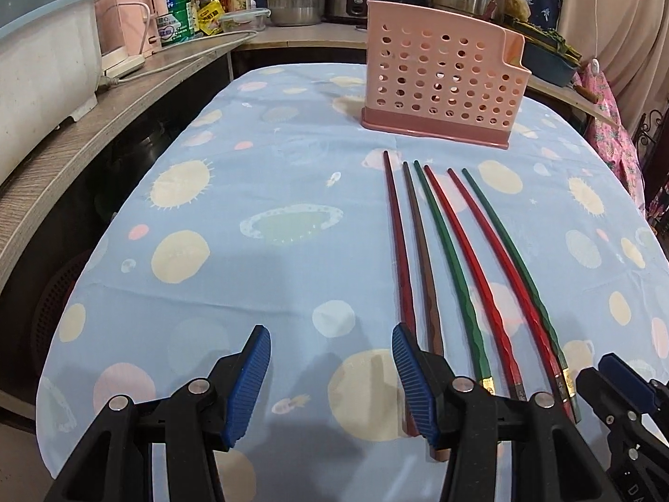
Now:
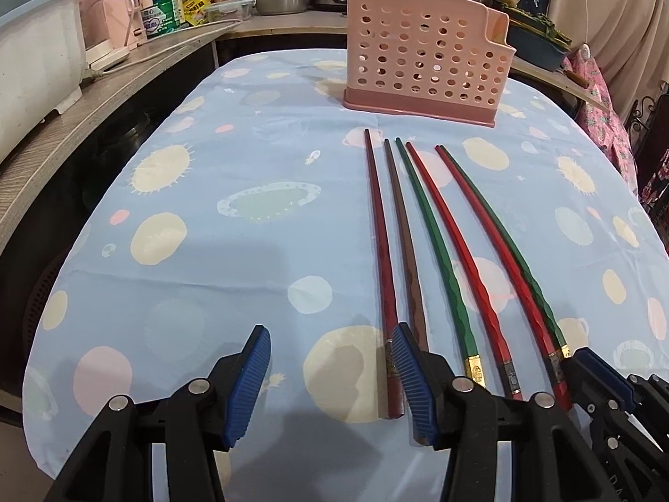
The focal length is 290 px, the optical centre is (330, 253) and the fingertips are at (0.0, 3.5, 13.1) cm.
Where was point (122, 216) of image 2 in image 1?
[141, 231]
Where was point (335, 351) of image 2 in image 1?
[358, 373]
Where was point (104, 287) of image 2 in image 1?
[124, 303]
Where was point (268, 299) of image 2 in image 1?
[291, 321]
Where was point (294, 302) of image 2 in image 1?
[318, 326]
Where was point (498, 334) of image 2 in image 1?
[510, 357]
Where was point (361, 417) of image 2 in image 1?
[379, 435]
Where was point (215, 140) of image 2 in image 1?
[234, 157]
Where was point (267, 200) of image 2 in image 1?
[290, 222]
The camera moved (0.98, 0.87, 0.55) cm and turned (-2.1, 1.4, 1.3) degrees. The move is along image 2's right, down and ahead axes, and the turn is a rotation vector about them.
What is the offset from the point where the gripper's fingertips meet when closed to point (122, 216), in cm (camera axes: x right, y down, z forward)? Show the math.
In image 1: (141, 231)
Lens distortion: too large to triangulate
Depth by eye ≈ 19.5 cm
Right of the camera ≈ -17.3 cm
Down from the camera ≈ -3.1 cm
From the fingertips = (right, down, depth) − fingertips = (-17.3, -3.1, 19.5) − (0.0, 3.5, 13.1) = (-17.3, -6.6, 6.4) cm
Is that point where the fingertips would close? no
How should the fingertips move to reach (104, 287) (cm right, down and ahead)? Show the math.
In image 1: (124, 303)
Lens distortion: too large to triangulate
Depth by eye ≈ 15.7 cm
Right of the camera ≈ -15.8 cm
Down from the camera ≈ 2.4 cm
From the fingertips = (right, down, depth) − fingertips = (-15.8, 2.4, 15.7) − (0.0, 3.5, 13.1) = (-15.8, -1.1, 2.6) cm
Is that point where the fingertips would close? no
